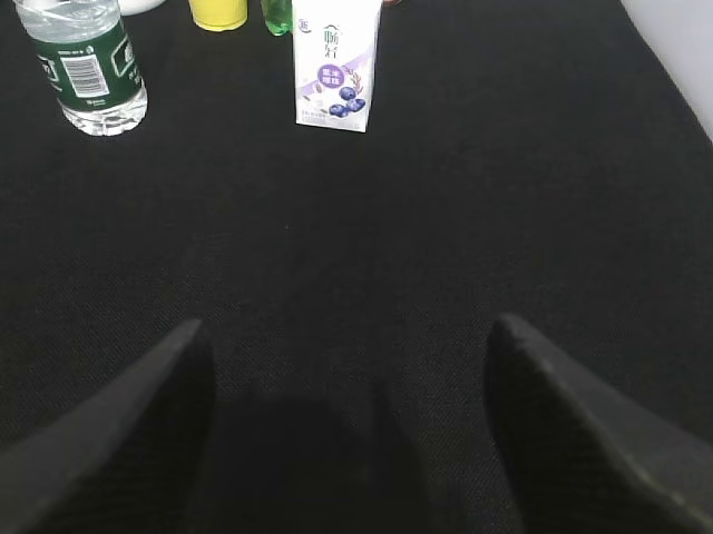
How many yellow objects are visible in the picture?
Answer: Just one.
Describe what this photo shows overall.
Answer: A dark, cloth-like surface fills most of the view, with several items lined up along the top edge, including a clear bottle, a yellow object and a carton with a purple design. Two blurry dark shapes, likely the gripper's fingers, reach in from the bottom.
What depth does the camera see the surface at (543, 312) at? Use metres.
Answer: ~0.305m
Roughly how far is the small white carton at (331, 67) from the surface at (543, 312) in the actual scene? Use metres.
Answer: ~0.198m
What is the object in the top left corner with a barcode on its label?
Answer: It is a clear plastic bottle with a dark green label.
